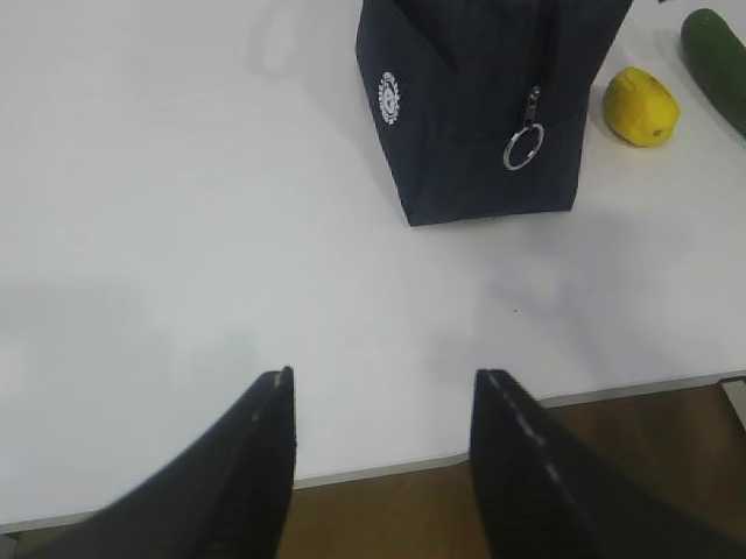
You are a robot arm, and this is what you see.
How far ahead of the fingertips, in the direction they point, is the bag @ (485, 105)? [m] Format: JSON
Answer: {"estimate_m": 0.225}
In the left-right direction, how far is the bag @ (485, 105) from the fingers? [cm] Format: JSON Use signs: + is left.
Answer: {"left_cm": -5.8}
